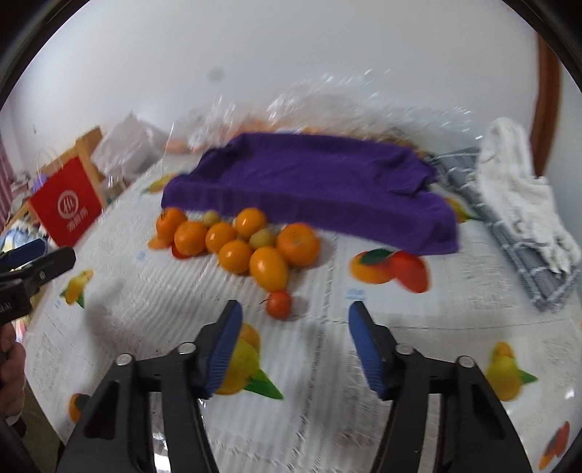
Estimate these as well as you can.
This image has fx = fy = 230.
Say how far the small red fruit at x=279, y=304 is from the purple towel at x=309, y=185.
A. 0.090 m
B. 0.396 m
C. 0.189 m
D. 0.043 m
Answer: C.
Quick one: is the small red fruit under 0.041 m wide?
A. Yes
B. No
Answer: A.
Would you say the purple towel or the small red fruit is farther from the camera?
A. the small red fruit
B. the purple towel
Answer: B.
